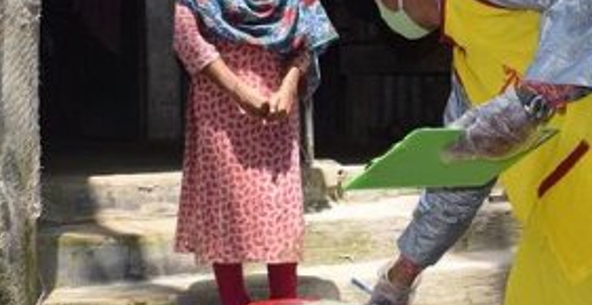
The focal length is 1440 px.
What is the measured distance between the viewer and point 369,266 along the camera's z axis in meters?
6.15

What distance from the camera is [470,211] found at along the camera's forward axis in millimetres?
2923

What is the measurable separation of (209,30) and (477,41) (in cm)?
247

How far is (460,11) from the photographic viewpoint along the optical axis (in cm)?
273

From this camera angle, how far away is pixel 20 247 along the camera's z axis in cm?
524

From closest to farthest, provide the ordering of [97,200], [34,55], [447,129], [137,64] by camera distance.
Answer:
[447,129], [34,55], [97,200], [137,64]

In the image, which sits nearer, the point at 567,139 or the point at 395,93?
the point at 567,139

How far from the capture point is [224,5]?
16.8ft

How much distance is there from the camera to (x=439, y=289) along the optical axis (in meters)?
6.01

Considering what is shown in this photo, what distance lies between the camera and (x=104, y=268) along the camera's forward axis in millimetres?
5784

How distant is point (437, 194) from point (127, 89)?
257 inches

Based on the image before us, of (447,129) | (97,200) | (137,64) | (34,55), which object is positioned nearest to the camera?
(447,129)

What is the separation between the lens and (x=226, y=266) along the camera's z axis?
520 cm

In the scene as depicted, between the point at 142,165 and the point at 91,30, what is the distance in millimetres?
2224

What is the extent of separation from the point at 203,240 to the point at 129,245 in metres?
0.73

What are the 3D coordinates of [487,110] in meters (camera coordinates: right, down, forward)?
(0.33, -0.07, 2.49)

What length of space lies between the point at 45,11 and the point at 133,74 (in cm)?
100

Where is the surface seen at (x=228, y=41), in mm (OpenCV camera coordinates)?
(-242, -401, 5149)

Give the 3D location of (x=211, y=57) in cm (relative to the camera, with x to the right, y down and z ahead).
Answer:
(-30, -33, 506)

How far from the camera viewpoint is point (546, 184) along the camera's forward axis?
8.91 feet

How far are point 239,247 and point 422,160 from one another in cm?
264

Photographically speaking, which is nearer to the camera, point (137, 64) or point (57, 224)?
point (57, 224)

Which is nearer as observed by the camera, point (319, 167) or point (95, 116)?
point (319, 167)
